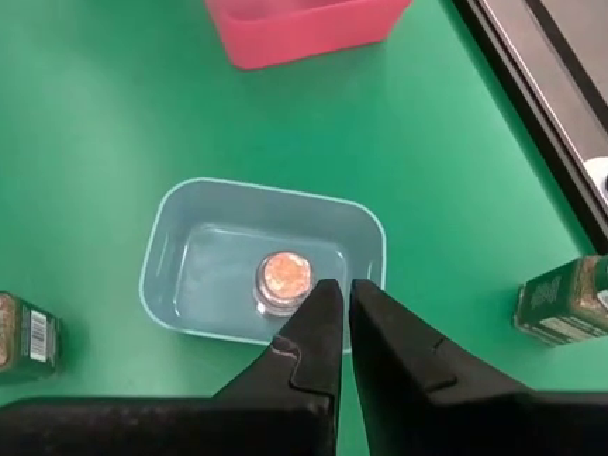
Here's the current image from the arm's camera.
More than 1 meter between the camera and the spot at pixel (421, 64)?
nope
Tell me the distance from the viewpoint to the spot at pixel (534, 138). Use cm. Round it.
roughly 44 centimeters
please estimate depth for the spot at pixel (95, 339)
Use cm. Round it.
roughly 33 centimeters
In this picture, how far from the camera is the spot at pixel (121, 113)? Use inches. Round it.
roughly 16 inches
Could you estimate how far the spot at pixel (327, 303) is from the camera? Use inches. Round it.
roughly 4 inches
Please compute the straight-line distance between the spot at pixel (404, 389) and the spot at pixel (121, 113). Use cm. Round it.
roughly 39 centimeters
